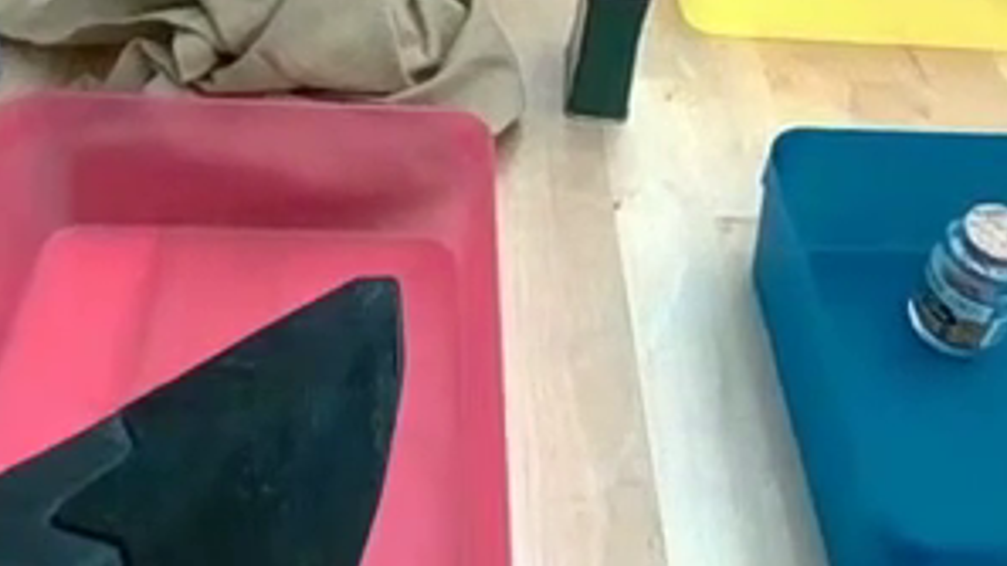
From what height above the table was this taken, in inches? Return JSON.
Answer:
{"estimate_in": 14.2}
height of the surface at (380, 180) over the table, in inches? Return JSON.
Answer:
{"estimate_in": 1.2}
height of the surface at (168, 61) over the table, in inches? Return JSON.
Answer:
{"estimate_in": 2.1}
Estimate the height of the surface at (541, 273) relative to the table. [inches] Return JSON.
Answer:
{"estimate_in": 0.0}
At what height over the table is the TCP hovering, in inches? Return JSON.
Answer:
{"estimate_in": 10.8}
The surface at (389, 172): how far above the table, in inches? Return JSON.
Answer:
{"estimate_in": 1.3}
